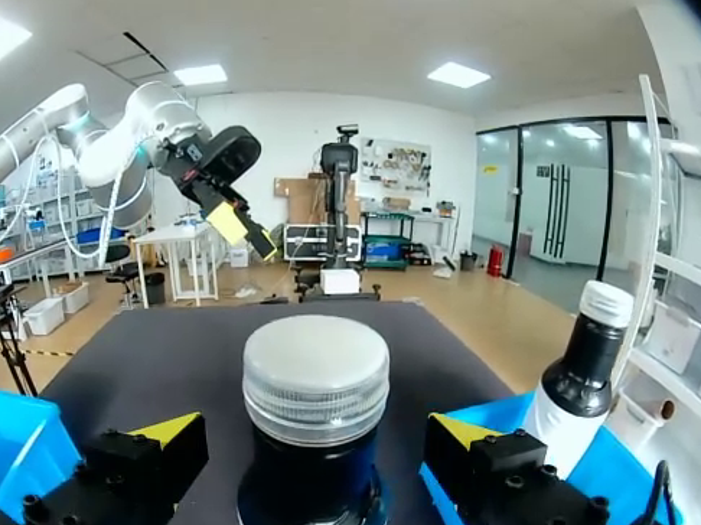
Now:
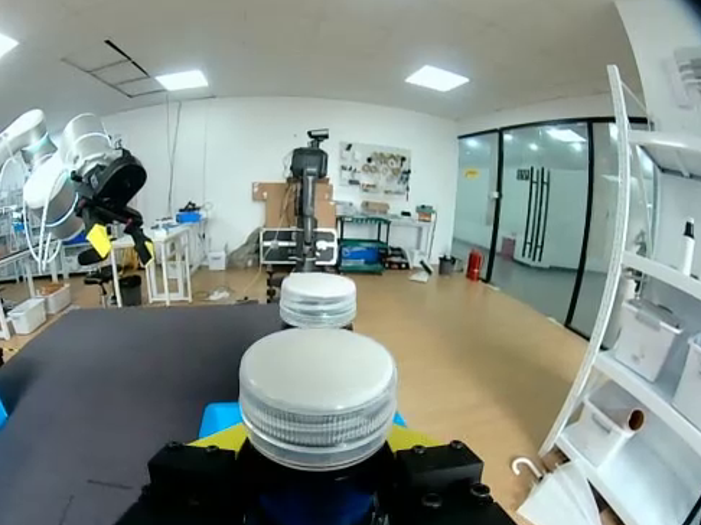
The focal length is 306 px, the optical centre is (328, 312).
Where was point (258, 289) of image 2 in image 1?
[286, 286]
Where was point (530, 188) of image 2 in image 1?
[550, 185]
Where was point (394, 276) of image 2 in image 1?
[417, 272]
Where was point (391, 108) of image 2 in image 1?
[410, 104]
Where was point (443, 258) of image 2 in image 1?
[464, 254]
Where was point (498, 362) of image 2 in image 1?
[529, 357]
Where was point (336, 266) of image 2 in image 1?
[361, 262]
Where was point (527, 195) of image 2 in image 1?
[547, 192]
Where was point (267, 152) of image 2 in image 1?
[287, 148]
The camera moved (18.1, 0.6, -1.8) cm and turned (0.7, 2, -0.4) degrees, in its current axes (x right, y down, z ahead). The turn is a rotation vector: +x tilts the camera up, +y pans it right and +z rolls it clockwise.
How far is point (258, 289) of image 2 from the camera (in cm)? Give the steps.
In image 1: (286, 286)
Lens distortion: small
Without the rotation = (286, 286) rotated by (-0.7, -2, 0.4) degrees = (275, 289)
Shift in x = 275 − 258 = 17 px
Pixels from centre = 275 − 328 = -53 px
Depth = (focal length × move right − pixels from centre × move ahead) ÷ shift = (306 × 18.1 − (-53) × (-1.8)) ÷ 17 = (5538.6 − 95.4) ÷ 17 = 5443.2 ÷ 17 = 320.2 cm
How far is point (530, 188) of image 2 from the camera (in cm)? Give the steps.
In image 1: (550, 185)
Lens distortion: too large to triangulate
Depth ≈ 302.2 cm
